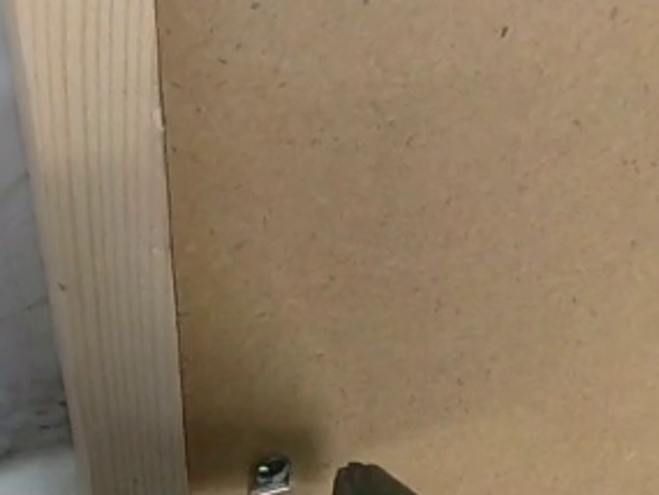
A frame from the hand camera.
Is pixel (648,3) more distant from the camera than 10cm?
yes
